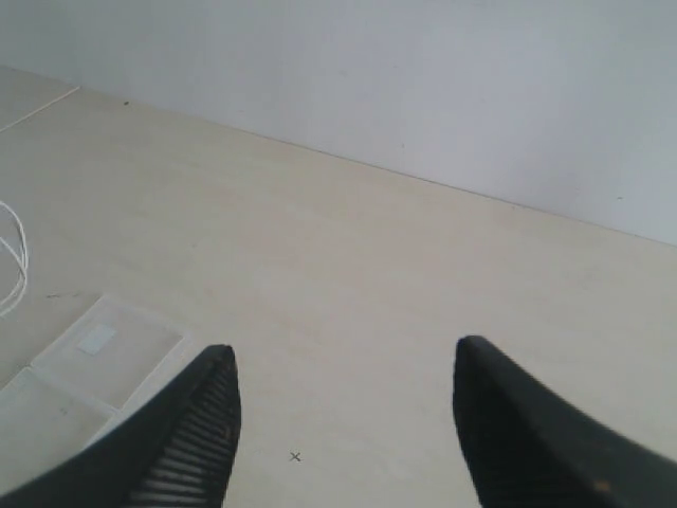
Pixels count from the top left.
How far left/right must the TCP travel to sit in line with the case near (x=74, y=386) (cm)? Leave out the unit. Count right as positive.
-23.5
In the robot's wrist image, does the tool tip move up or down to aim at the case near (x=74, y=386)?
down
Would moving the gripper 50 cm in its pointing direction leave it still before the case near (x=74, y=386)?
no
